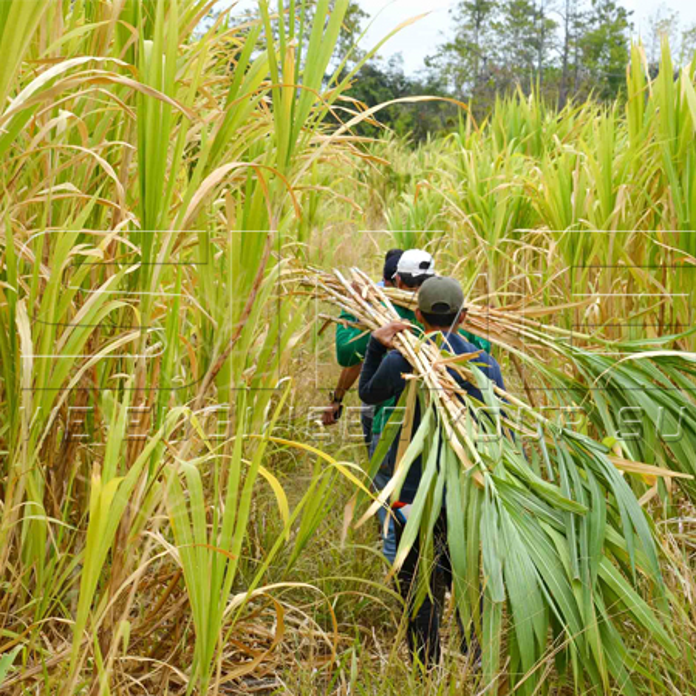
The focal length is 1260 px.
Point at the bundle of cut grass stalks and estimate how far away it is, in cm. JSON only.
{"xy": [520, 514], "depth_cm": 459.6}
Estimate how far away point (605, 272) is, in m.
6.43
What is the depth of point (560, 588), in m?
4.44
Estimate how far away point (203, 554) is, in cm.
397.2
